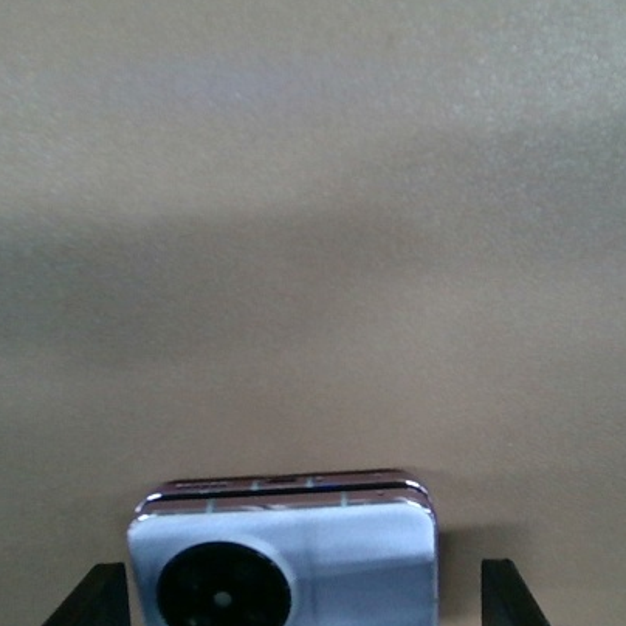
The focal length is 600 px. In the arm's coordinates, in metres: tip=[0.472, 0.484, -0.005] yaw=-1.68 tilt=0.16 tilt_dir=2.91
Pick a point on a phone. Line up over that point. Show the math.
Phone: at (287, 589)
Going straight down, the gripper lands at: (305, 570)
Offset right in the image ≈ -0.002 m
Offset up in the image ≈ 0.012 m (as if seen from straight overhead; perspective puts the point's pixel below the landing spot)
Image right, in the arm's axes = (cos(yaw), sin(yaw)) = (cos(-1.68), sin(-1.68)) = (-0.109, -0.994)
Image up, in the arm's axes = (-sin(yaw), cos(yaw)) = (0.994, -0.109)
Move = offset right × image right + offset up × image up = -0.002 × (-0.109, -0.994) + 0.012 × (0.994, -0.109) = (0.012, 0.001) m
New position = tip + move = (0.472, 0.484) + (0.012, 0.001) = (0.484, 0.485) m
Length of the move = √(0.012² + 0.001²) = 0.012 m
Already lined up (within 0.02 m)? 0.012 < 0.02, so yes
